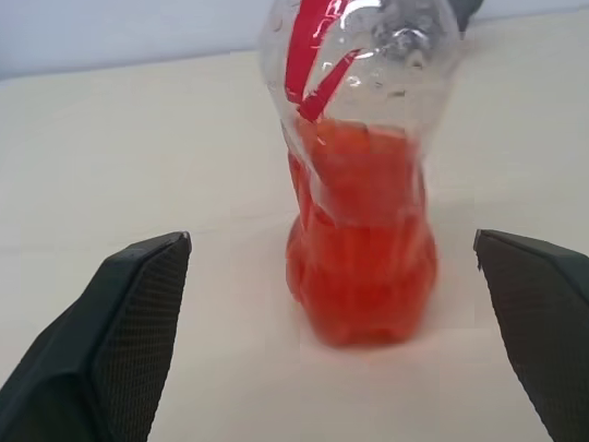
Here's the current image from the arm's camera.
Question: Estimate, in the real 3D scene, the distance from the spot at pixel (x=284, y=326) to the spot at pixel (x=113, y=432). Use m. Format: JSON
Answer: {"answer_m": 0.13}

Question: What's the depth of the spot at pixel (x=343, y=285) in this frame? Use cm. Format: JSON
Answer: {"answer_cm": 16}

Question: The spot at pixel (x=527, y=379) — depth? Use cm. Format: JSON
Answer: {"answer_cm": 8}

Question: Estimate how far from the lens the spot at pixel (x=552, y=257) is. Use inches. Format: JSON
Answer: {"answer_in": 3}

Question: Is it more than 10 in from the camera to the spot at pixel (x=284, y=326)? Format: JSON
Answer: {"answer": false}

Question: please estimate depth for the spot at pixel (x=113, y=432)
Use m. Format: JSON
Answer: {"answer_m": 0.06}

